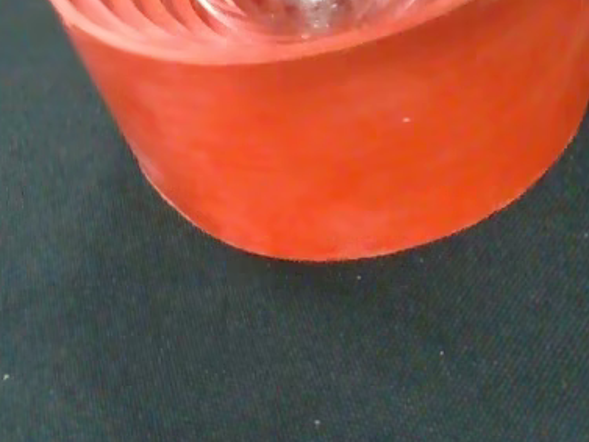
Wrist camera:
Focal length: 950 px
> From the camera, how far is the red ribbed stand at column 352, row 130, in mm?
140
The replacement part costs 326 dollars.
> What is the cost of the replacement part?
326 dollars
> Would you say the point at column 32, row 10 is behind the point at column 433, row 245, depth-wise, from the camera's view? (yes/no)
Yes
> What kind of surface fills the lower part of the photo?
A dark, fabric-like surface
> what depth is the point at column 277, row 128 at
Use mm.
140
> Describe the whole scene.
A round orange-red object with a smooth outer side and concentric ridges on top is seen close up, cut off by the top of the photo. Something clear and shiny sits in its middle. It rests on a dark, woven-looking surface dotted with a few pale specks.
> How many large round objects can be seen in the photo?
One
